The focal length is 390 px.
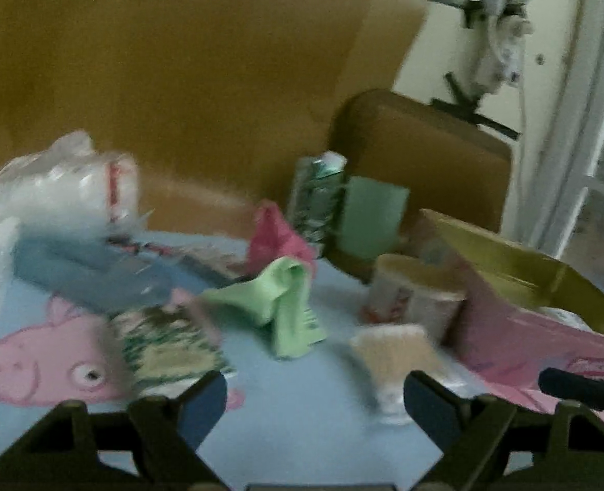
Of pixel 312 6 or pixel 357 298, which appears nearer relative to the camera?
pixel 357 298

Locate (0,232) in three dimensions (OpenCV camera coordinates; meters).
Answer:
(-0.214, -0.016, 0.210)

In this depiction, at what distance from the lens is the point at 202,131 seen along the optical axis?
431mm

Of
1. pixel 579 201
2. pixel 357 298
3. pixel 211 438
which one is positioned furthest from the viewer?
pixel 579 201

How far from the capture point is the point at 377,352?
0.780 feet

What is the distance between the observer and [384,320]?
11.66 inches

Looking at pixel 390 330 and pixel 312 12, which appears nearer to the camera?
pixel 390 330

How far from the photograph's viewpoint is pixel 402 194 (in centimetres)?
46.4

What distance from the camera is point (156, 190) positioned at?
43.5cm

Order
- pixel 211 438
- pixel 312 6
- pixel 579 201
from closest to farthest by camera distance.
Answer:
pixel 211 438 < pixel 312 6 < pixel 579 201

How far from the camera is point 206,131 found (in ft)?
1.418

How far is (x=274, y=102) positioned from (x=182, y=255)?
222 mm

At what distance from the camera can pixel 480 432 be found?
72mm

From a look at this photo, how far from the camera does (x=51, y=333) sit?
0.630 feet

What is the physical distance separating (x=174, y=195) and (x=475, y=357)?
1.213 ft

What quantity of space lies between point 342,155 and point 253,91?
0.146 m

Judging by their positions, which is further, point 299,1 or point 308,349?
point 299,1

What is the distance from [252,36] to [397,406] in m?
0.405

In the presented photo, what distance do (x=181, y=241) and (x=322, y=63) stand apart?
271 mm

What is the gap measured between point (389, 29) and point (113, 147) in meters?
0.370

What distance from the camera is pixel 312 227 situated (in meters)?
0.447

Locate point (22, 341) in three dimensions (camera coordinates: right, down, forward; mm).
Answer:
(-164, 50, 176)

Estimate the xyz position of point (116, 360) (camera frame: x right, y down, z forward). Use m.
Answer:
(-0.106, 0.062, 0.192)
